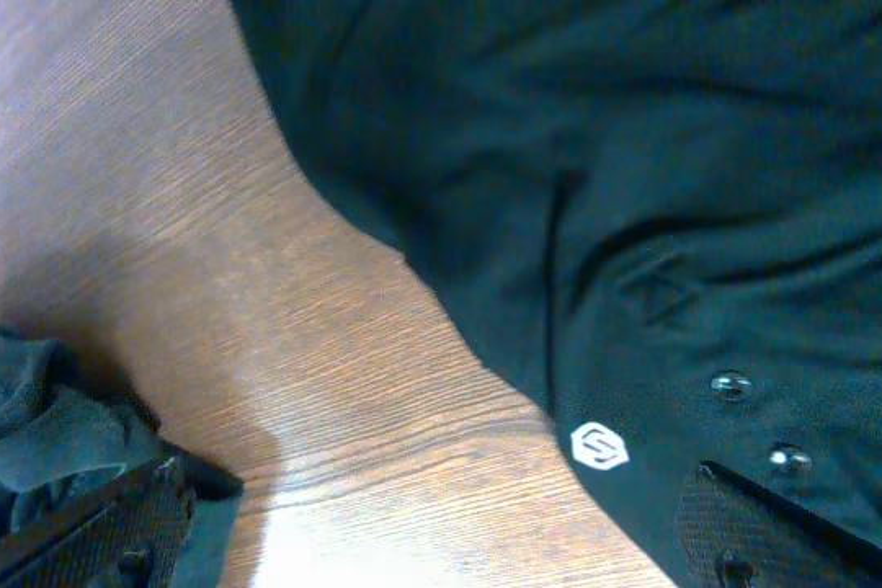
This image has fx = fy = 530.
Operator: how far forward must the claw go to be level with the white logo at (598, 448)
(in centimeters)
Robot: That'd be 10.9 cm.
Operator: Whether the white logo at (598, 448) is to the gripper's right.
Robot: Yep
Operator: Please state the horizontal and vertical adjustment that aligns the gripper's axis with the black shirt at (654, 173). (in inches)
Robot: Move 3.3 in to the right and 1.1 in up.
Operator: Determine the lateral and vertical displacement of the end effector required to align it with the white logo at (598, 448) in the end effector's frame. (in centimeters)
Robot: Aligning the claw with the white logo at (598, 448) in the tool frame takes 7.1 cm to the right and 8.5 cm down.
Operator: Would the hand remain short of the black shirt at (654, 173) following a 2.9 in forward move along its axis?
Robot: Yep
